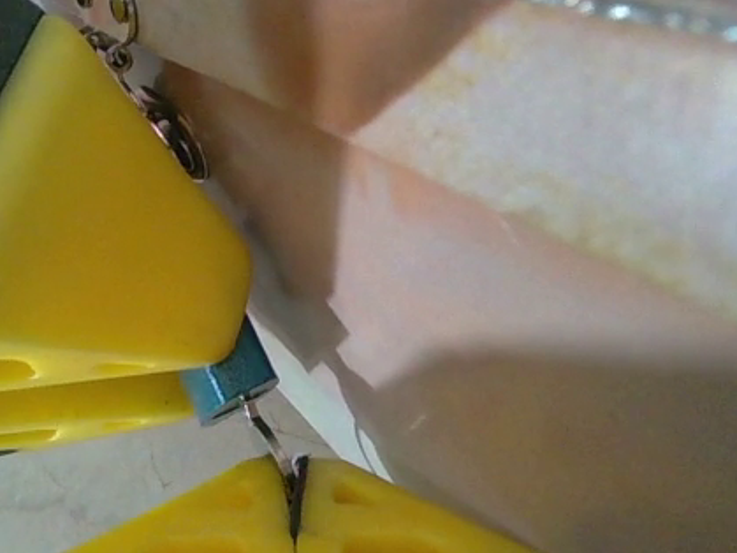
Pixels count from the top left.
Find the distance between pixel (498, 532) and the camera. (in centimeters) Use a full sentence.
The range from the camera to pixel (498, 532) is 7.5 cm.
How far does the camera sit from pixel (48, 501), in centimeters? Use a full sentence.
The estimated depth of pixel (48, 501) from the camera is 21.7 cm.
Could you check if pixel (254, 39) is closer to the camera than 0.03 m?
Nope
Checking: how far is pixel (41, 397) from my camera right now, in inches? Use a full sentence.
Along the camera's viewing axis, pixel (41, 397) is 3.6 in out.
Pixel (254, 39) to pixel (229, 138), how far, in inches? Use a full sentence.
distance from pixel (254, 39) to pixel (229, 138) is roughly 1.0 in
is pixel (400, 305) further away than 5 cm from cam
Yep
